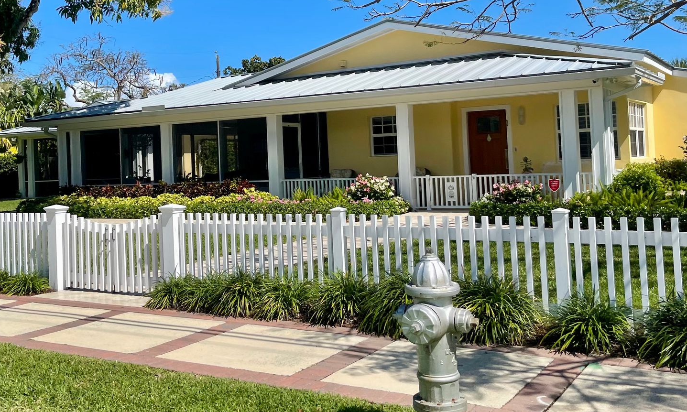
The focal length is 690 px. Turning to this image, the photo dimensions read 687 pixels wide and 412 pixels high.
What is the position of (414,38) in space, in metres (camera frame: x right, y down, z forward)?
(2.06, -4.88, 20.00)

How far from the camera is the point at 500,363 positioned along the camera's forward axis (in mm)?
5707

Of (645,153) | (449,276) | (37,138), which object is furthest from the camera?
(37,138)

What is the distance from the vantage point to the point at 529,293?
21.2 ft

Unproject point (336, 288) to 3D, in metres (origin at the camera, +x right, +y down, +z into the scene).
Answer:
(-0.08, 0.87, 7.28)

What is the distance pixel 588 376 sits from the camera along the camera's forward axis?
5.30m

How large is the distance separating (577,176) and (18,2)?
1506 centimetres

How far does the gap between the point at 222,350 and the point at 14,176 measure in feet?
93.0

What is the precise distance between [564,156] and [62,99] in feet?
114

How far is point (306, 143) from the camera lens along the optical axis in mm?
21375

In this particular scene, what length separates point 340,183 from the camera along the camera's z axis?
62.5ft

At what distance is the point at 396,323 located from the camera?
21.8ft

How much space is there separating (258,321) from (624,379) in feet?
12.1

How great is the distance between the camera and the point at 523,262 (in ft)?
30.5

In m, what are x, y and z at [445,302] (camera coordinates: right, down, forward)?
(0.60, 0.57, 4.11)

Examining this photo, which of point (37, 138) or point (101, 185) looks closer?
point (101, 185)

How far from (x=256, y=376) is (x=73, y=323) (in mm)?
3076

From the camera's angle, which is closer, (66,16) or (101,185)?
(66,16)

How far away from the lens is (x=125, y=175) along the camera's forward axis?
22.6 meters

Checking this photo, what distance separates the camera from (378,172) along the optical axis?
20825 millimetres

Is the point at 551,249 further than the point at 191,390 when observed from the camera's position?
Yes

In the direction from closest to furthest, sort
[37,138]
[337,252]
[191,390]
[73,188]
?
[191,390]
[337,252]
[73,188]
[37,138]

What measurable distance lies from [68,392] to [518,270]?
4152mm
